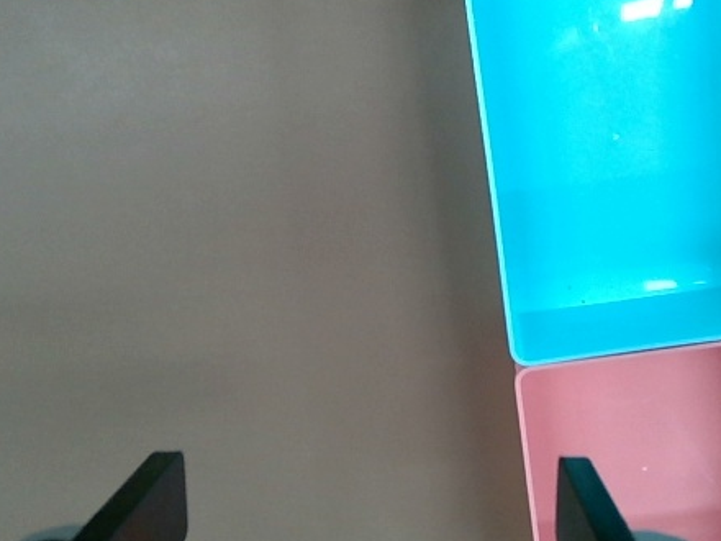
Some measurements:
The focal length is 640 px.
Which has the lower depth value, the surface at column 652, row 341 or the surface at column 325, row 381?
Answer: Weighing the surface at column 652, row 341 against the surface at column 325, row 381 for camera distance, the nearer is the surface at column 652, row 341.
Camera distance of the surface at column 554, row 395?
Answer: The z-distance from the camera to the surface at column 554, row 395 is 0.565m.
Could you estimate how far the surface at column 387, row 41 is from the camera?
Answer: The surface at column 387, row 41 lies at roughly 0.528m from the camera.
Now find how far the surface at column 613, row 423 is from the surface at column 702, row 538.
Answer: Measured point to point, the surface at column 702, row 538 and the surface at column 613, row 423 are 0.151m apart.
